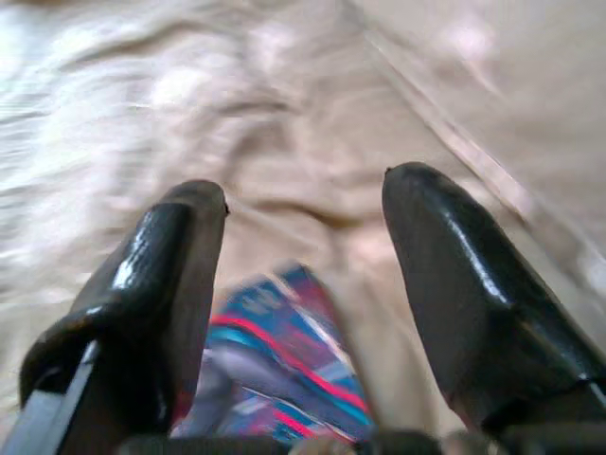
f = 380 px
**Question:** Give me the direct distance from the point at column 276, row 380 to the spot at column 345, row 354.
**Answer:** 4.3 cm

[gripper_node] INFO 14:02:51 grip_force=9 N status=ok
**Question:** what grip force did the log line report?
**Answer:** the log reported a grip force of 9 N.

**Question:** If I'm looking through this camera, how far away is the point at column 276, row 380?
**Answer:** 21.7 cm

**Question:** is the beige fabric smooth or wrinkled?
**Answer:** wrinkled

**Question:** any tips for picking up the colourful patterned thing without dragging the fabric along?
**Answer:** close the fingers gently on its edges and lift straight up so you don't snag the cloth.

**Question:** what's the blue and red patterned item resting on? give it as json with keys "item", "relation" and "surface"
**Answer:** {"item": "blue and red patterned item", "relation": "on", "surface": "beige cloth"}

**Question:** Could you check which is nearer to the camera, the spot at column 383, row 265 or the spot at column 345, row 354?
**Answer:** the spot at column 345, row 354

